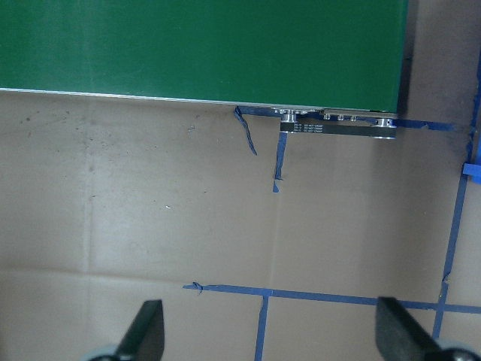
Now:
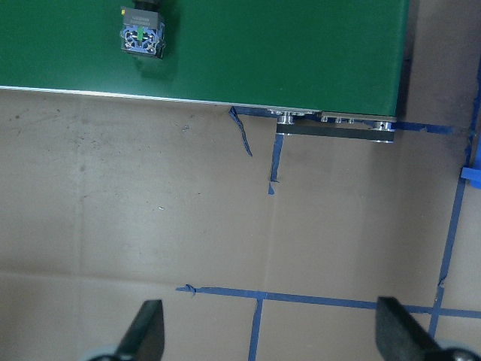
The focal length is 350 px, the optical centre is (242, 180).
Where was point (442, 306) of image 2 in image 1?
[446, 302]
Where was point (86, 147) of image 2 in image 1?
[94, 148]
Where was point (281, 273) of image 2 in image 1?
[286, 270]
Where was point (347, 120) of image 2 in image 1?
[349, 118]
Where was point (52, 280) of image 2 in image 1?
[61, 279]
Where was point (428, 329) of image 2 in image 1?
[431, 326]
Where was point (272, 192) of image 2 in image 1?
[276, 190]
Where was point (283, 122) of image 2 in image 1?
[287, 120]
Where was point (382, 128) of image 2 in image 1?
[383, 124]
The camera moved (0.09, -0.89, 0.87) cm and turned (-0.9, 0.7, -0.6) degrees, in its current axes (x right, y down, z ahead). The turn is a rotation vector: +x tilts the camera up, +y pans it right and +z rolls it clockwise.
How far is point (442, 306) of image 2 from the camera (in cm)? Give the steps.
Same point in image 1: (446, 302)
Lens distortion: small
Corrected for the turn = (446, 302) rotated by (0.9, -0.7, 0.6) degrees = (438, 297)
Parallax in y = 297 − 306 = -9 px, too small to triangulate
Depth ≈ 46.9 cm
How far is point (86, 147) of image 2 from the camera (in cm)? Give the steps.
Same point in image 1: (94, 148)
Lens distortion: small
Corrected for the turn = (94, 148) rotated by (0.9, -0.7, 0.6) degrees = (89, 141)
Parallax in y = 141 − 147 = -6 px, too small to triangulate
Depth ≈ 44.3 cm
